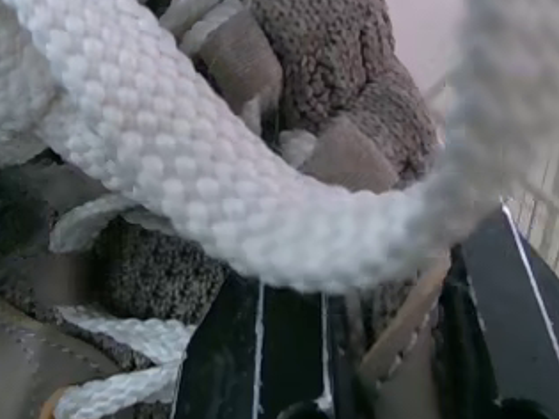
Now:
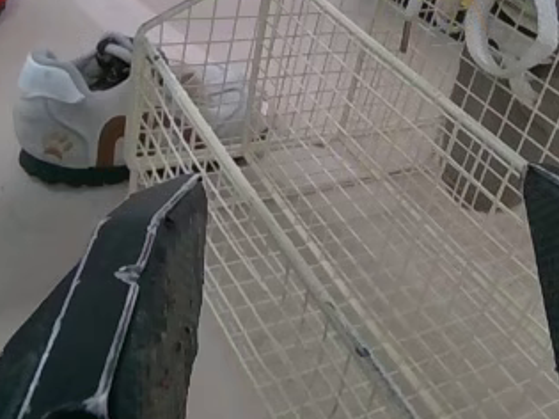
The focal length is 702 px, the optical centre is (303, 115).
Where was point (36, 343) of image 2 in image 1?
on the gripper
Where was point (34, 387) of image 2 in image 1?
on the gripper
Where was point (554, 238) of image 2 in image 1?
on the gripper
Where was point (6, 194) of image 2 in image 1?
out of view
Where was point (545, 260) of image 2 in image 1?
on the gripper
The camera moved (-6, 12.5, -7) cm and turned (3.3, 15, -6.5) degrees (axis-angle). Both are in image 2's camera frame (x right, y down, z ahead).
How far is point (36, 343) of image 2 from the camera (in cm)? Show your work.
Match in image 1: it moves with the camera, so can't triangulate
Depth ≈ 6.5 cm
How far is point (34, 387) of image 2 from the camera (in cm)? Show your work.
Match in image 1: it moves with the camera, so can't triangulate
Depth ≈ 6.1 cm
